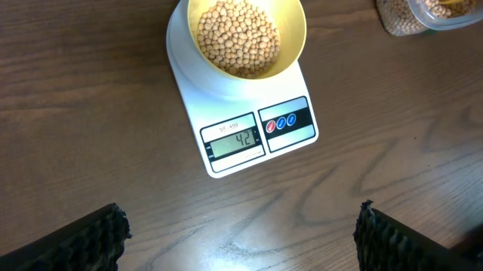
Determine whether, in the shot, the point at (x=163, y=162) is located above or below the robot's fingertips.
Above.

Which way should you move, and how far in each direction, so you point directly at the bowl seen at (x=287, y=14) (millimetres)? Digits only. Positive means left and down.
-48, -74

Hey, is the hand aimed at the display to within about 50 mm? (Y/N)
N.

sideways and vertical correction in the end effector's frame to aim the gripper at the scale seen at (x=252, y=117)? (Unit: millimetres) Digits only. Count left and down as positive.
-11, 37

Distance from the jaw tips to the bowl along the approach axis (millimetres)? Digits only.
225

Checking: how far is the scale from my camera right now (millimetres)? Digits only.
294

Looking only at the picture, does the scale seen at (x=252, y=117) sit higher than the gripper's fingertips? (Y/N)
Y.

